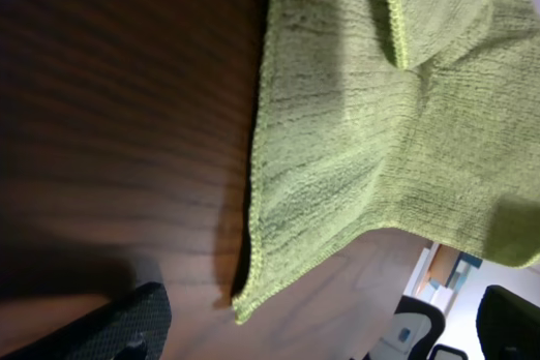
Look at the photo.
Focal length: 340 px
Project the fingertip-to-green cloth at pixel 422,137 vector onto the approach axis: how long is it? Report lengths in mm. Reply in plain English.
Answer:
145 mm or so.
What direction, left or right, puts the gripper in line with the green cloth at pixel 422,137? Reply in plain English.
Answer:
The green cloth at pixel 422,137? right.
